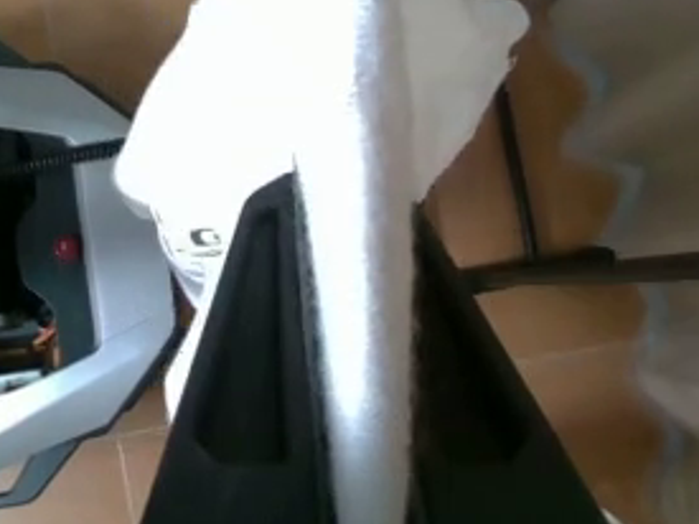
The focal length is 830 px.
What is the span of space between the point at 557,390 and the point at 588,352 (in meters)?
0.076

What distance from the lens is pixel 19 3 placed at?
118.2 centimetres

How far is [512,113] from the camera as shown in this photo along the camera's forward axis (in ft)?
4.223

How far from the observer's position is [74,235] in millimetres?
993

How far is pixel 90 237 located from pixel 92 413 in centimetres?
21.3

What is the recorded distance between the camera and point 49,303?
100.0 cm

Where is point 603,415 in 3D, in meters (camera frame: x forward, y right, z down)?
(1.310, 0.387, 0.236)

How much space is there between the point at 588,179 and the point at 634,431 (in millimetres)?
394

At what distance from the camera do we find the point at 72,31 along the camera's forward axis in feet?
3.908

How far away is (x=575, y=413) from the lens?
4.284 ft

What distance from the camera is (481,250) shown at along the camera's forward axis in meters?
1.281

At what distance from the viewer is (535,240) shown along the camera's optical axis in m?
1.291

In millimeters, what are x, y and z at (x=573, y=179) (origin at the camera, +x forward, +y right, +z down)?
(1297, 341, -128)

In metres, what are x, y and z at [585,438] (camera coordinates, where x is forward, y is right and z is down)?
(1.306, 0.359, 0.271)

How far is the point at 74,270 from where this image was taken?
39.05 inches

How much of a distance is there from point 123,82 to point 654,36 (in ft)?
2.460
